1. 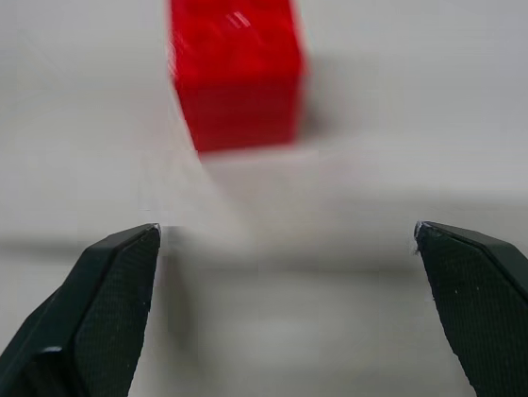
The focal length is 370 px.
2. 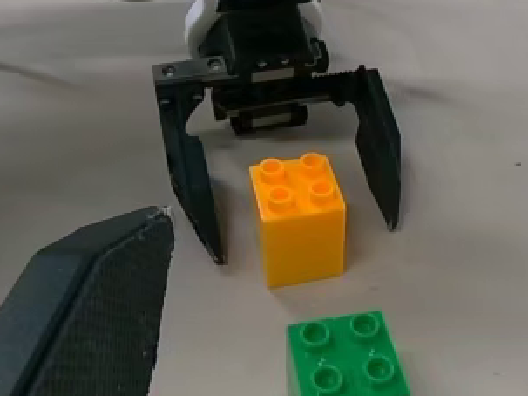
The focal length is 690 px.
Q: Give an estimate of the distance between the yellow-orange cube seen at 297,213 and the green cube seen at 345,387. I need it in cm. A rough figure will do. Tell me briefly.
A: Best guess: 7 centimetres.
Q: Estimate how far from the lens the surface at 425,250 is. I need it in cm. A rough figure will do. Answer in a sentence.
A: The depth is 29 centimetres.
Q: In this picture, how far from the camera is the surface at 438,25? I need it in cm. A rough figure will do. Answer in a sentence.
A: I'd say 42 centimetres.
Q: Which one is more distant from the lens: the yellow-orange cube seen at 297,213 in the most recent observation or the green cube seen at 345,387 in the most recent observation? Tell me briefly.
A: The yellow-orange cube.
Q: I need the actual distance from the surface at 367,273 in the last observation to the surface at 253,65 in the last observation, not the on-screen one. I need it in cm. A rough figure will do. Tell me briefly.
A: Roughly 10 centimetres in a straight line.
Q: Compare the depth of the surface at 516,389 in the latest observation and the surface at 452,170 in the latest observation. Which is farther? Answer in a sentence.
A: The surface at 452,170 in the latest observation is the more distant one.
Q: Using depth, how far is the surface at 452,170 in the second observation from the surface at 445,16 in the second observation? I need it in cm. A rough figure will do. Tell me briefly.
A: Looks like 15 centimetres.
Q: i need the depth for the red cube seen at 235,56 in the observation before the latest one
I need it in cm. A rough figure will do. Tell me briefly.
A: Somewhere near 8 centimetres.
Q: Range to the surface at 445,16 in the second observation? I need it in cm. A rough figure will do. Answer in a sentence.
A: It's 43 centimetres away.
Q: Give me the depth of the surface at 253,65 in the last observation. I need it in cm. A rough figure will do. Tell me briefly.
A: Maybe 30 centimetres.
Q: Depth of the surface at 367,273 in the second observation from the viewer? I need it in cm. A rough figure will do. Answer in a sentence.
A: I'd estimate 28 centimetres.
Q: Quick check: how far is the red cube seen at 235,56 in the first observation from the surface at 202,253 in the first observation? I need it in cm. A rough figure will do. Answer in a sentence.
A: The distance is about 5 centimetres.
